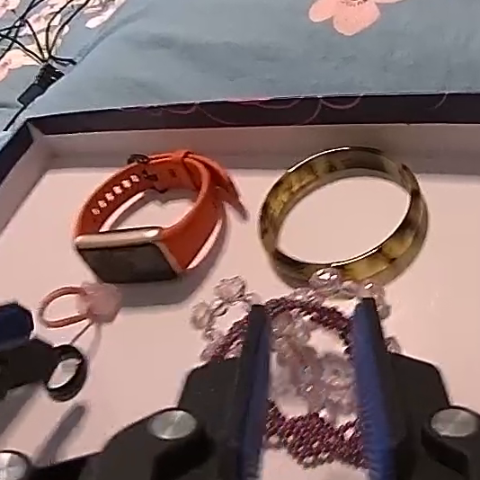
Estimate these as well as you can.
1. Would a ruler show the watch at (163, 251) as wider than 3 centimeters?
Yes
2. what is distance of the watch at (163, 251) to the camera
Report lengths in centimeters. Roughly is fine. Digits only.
20
